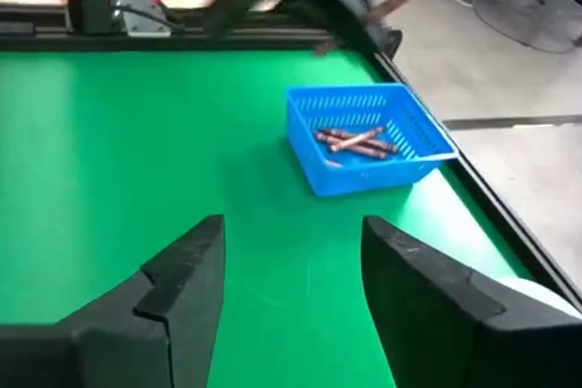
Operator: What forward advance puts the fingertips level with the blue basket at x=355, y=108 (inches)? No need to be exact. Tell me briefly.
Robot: 14 in forward.
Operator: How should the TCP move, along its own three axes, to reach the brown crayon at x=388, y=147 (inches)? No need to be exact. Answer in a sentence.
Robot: Move the gripper 5 in right, 3 in down and 14 in forward.
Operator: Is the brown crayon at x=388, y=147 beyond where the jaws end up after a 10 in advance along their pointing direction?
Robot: yep
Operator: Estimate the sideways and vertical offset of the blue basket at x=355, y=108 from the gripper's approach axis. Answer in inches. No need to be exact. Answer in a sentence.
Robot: The alignment correction needed for the blue basket at x=355, y=108 in the tool frame is 4 in right and 2 in down.
